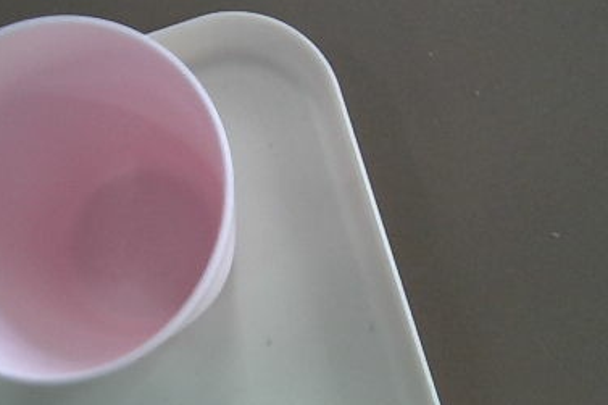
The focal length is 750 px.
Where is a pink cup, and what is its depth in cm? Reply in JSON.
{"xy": [57, 199], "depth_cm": 23.0}
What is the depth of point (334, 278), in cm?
22.9
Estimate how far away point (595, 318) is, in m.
0.218
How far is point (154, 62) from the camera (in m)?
0.162
